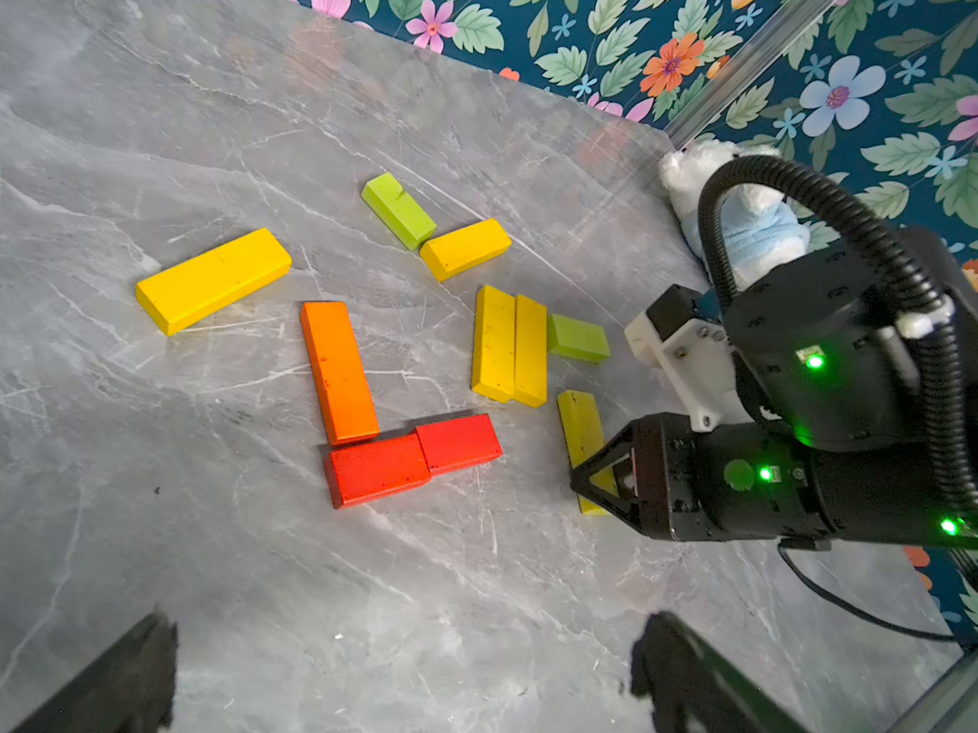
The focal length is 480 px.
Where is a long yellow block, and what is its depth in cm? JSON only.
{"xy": [496, 310], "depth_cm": 39.0}
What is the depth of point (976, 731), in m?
0.448
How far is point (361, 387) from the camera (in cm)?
30.2
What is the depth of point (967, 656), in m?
0.512
